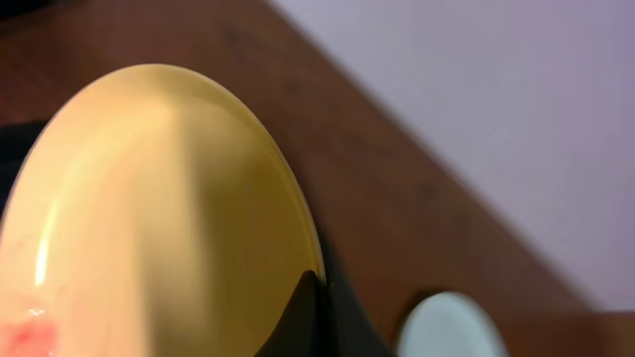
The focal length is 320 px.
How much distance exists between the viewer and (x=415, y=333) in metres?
0.357

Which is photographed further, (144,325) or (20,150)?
(20,150)

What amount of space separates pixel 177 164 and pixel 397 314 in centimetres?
32.8

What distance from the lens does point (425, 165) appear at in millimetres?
510

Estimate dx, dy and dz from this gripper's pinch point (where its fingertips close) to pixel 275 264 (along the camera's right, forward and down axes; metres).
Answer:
(-0.013, 0.014, -0.005)

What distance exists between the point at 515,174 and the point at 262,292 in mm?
516

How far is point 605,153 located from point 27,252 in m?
0.595

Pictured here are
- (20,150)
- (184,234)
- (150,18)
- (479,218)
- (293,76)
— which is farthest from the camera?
(479,218)

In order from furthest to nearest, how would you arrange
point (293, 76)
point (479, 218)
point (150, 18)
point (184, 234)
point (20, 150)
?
point (479, 218)
point (293, 76)
point (150, 18)
point (20, 150)
point (184, 234)

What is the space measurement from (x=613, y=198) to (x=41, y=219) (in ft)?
2.158

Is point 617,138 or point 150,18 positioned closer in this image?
point 150,18

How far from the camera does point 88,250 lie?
0.429 feet

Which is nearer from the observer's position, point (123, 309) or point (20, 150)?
point (123, 309)

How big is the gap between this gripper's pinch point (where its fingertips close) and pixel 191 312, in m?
0.055

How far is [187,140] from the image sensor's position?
0.386ft

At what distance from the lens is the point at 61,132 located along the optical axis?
5.06 inches

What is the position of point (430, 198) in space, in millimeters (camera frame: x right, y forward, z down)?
(174, 486, 33)

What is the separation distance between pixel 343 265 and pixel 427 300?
0.120 m

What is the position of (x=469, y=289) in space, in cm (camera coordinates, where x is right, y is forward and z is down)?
(22.5, 46.3, 16.2)

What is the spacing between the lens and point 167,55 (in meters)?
0.316

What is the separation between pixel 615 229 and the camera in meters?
0.517

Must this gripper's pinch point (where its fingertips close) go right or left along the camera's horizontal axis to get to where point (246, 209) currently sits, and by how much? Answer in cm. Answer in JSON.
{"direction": "left", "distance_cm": 2.4}

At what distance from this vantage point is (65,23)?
0.888ft

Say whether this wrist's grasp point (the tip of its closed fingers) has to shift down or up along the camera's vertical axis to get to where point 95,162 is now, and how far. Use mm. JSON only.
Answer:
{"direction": "up", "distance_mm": 41}

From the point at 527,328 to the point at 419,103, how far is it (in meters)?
0.404

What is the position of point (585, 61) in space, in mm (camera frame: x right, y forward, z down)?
(306, 359, -130)

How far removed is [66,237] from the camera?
0.133 m
